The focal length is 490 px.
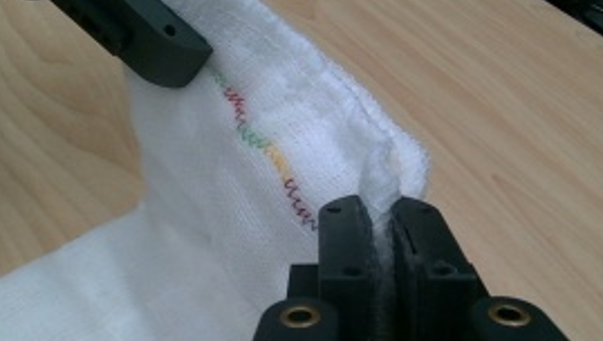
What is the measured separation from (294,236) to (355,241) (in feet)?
0.098

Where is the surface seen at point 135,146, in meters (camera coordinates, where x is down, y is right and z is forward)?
(-0.012, -0.087, 0.264)

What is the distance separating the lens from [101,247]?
0.220 meters

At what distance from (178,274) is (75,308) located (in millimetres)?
43

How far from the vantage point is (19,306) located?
201 millimetres

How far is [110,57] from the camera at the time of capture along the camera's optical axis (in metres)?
0.312

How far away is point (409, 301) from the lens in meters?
0.080

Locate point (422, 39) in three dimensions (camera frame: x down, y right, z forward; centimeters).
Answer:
(-9.2, 8.6, 34.3)

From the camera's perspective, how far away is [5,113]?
0.909 ft

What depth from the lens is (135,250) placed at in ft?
0.716

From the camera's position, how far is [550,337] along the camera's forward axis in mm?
60

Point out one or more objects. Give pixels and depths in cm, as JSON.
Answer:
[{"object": "cloth", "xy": [232, 178], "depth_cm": 13.3}]

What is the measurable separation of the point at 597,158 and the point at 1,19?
1.252ft

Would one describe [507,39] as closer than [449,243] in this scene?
No

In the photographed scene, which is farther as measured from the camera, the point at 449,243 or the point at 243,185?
the point at 243,185

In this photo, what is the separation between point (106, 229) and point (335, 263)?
6.96 inches

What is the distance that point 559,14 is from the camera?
0.374 meters

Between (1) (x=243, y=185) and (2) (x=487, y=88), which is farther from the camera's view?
(2) (x=487, y=88)
